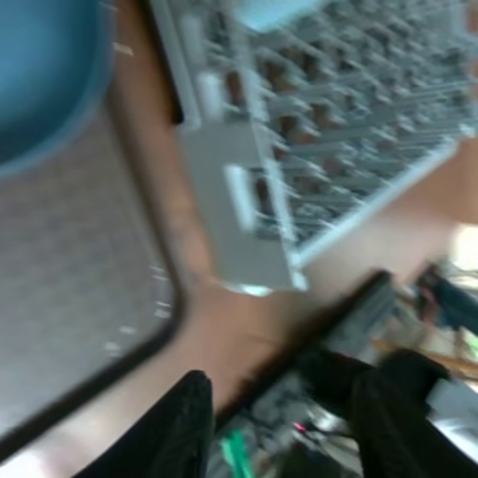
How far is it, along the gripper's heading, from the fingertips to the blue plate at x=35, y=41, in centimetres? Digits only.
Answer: 23.2
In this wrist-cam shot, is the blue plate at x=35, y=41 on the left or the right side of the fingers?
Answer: left
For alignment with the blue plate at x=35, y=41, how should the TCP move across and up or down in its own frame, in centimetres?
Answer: 15.7 left and 6.6 up
